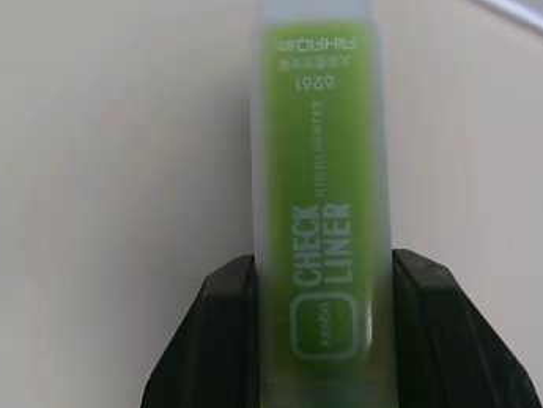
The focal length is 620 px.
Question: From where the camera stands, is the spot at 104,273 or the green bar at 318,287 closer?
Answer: the green bar at 318,287

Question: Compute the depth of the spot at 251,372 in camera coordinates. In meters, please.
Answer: 0.090 m

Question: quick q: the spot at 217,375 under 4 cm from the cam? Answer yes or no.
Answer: no

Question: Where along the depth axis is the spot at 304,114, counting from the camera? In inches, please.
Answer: 4.3 in

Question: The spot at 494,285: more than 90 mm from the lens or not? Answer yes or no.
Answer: yes

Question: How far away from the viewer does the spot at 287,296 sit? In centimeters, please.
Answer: 10.4 cm

